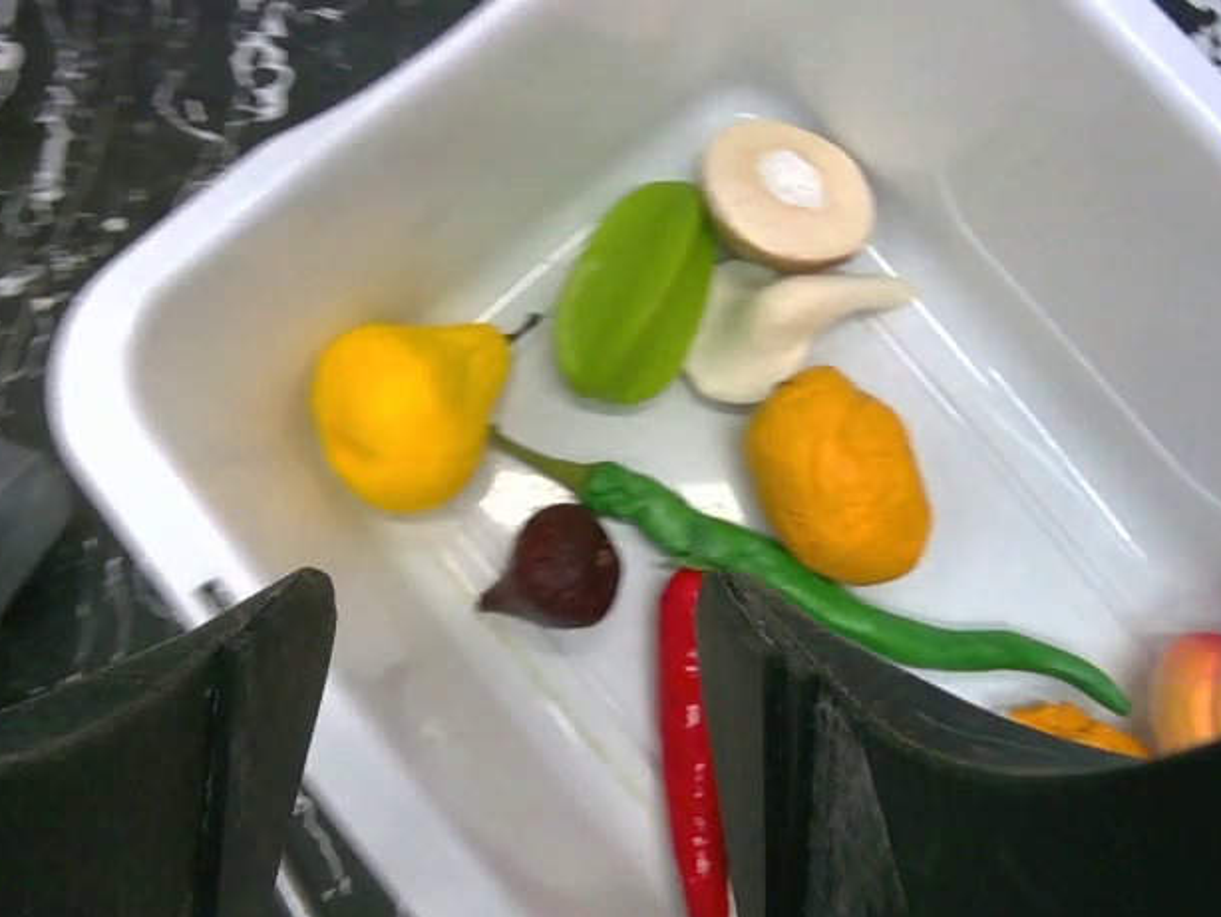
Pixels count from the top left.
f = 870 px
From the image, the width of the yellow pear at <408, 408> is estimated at 67 mm.
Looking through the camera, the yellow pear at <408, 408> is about 313 mm away.
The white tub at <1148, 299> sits 296 mm from the camera.
